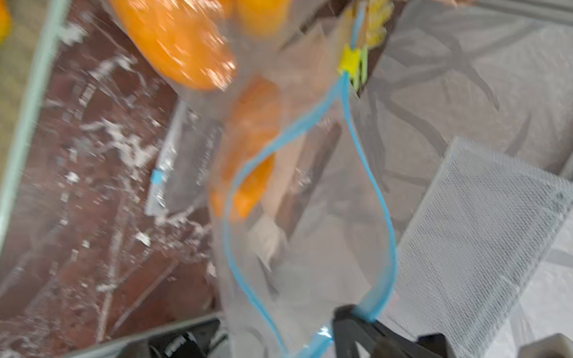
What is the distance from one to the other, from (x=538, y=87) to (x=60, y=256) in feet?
2.587

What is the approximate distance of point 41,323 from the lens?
360mm

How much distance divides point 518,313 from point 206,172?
1.909ft

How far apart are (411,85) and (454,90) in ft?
0.272

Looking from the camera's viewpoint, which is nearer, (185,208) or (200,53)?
(200,53)

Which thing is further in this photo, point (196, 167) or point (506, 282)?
point (506, 282)

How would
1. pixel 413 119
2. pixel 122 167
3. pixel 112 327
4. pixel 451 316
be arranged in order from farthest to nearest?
1. pixel 413 119
2. pixel 451 316
3. pixel 112 327
4. pixel 122 167

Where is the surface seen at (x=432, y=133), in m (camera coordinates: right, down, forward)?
(0.294, -0.089, 0.734)

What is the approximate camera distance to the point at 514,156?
0.670 metres

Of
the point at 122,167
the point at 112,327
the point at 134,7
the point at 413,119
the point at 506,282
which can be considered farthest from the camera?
the point at 413,119

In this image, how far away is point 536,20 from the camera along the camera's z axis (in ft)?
2.182

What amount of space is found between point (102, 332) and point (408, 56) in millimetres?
742

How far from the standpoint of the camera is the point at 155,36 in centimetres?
25.2

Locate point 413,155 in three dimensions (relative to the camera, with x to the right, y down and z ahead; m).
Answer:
(0.260, -0.048, 0.748)

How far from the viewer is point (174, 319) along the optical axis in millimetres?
558

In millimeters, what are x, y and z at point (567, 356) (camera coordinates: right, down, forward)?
(140, 83, 191)

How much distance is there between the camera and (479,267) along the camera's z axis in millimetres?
663

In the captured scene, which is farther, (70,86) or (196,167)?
(196,167)

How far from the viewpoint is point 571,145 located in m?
0.632

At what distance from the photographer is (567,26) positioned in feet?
2.107

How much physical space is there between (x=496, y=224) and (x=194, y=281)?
0.535m

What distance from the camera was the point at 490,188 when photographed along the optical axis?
66.9 centimetres

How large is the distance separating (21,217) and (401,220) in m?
0.656
